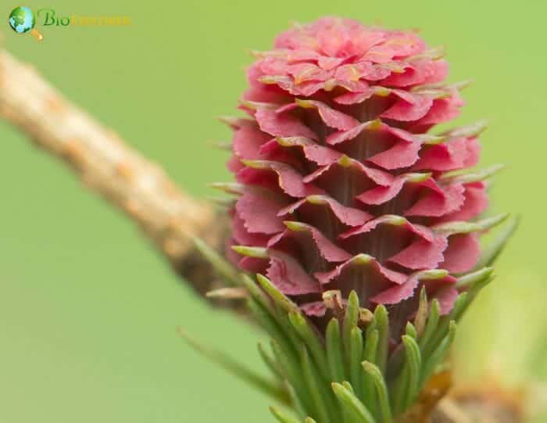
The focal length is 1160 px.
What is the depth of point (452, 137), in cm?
5.6
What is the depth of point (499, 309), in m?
0.078
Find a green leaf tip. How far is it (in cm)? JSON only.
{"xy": [352, 403], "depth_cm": 5.4}
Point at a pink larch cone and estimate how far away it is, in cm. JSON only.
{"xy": [355, 170], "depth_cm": 5.4}
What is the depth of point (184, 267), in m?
0.075
